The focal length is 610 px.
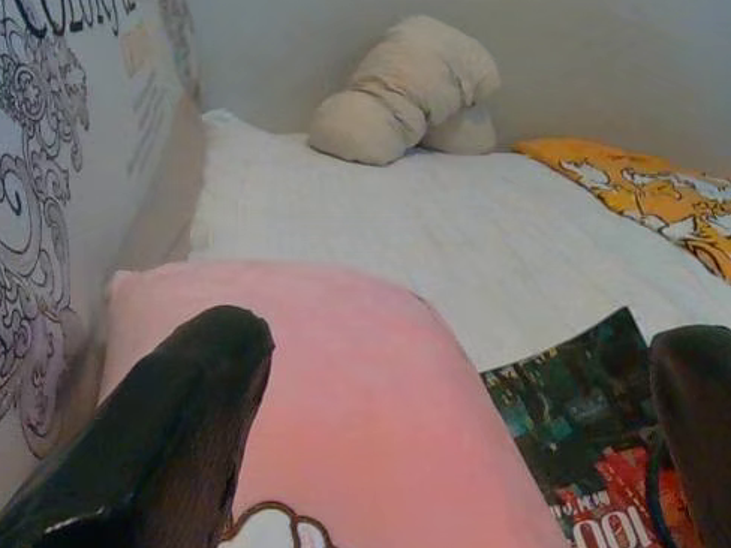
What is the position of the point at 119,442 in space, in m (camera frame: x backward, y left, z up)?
(-0.066, 0.026, -0.018)

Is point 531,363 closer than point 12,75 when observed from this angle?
No

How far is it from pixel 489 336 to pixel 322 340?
1.127 feet

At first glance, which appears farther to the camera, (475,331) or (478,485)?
(475,331)

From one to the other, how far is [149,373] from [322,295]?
1.051ft

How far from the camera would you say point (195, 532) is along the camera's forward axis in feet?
0.249

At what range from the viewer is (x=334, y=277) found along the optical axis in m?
0.432

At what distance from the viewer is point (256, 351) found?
99mm

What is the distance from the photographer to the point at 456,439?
293 millimetres

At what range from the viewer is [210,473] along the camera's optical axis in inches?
3.14

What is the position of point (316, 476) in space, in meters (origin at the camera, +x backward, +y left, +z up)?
(-0.247, 0.019, -0.081)

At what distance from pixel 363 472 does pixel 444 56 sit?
1104 mm

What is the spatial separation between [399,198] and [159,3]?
454 millimetres

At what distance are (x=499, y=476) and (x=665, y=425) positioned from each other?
0.658 ft

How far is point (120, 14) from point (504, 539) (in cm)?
60.2

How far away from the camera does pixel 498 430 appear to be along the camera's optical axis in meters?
0.324

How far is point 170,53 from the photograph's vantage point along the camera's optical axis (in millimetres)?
982

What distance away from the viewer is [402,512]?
0.797 feet

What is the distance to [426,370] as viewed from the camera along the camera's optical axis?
33.9 cm

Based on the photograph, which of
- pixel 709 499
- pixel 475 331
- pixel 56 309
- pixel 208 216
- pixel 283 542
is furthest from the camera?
pixel 208 216

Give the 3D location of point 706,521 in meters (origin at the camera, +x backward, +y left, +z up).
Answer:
(-0.083, -0.048, -0.035)

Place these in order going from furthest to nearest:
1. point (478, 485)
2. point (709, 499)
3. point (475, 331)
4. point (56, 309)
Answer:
point (475, 331), point (56, 309), point (478, 485), point (709, 499)

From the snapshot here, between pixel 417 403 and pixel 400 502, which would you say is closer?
pixel 400 502
